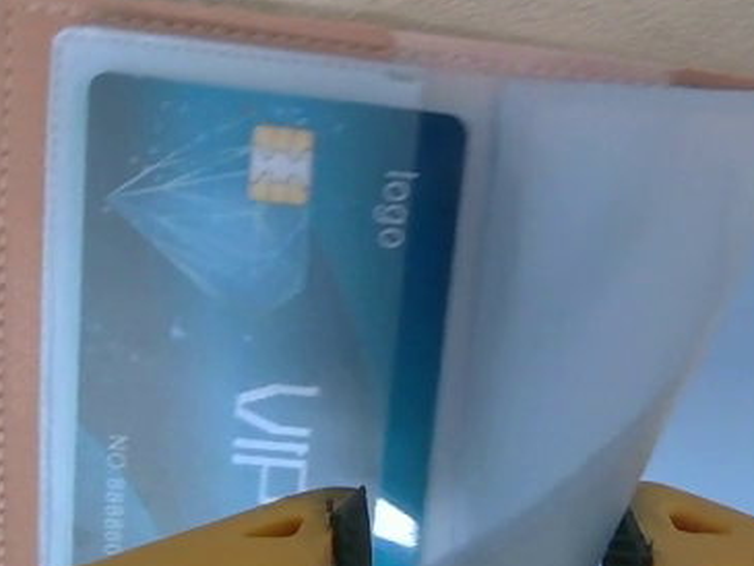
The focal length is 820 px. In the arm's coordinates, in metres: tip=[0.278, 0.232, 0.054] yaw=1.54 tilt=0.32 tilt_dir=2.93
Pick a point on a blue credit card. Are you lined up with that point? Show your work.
Blue credit card: at (269, 234)
Going straight down, the gripper lands at: (477, 412)
Offset right in the image: about -0.031 m
Offset up in the image: about 0.029 m
Image right, in the arm's axes = (cos(yaw), sin(yaw)) = (cos(1.54), sin(1.54)) = (0.031, 1.000)
Image up, in the arm's axes = (-sin(yaw), cos(yaw)) = (-1.000, 0.031)
Move = offset right * image right + offset up * image up = -0.031 * (0.031, 1.000) + 0.029 * (-1.000, 0.031) = (-0.030, -0.030) m
Target = tip + move = (0.278, 0.232) + (-0.030, -0.030) = (0.248, 0.202) m
Distance to move = sqrt((-0.030)^2 + (-0.030)^2) = 0.042 m
Lined up (within 0.02 m)? 0.042 >= 0.02, so no
